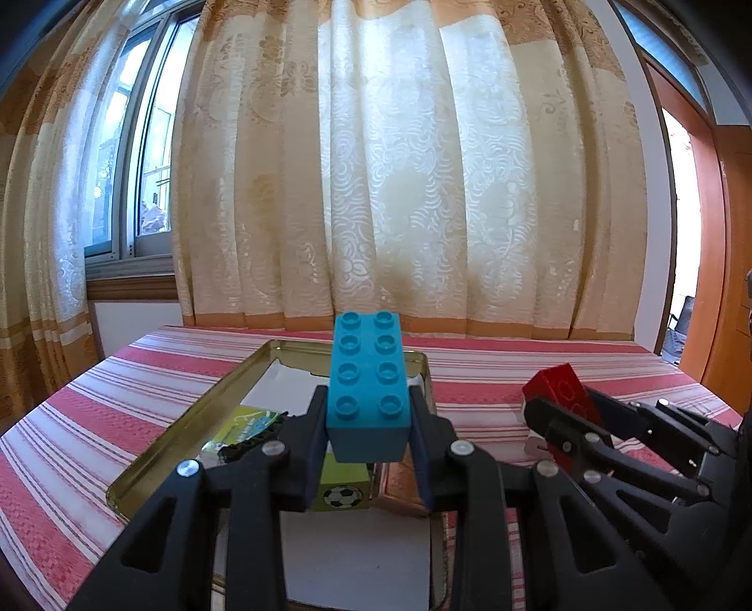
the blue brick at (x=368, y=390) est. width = 0.031 meters
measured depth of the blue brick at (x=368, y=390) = 0.107 meters
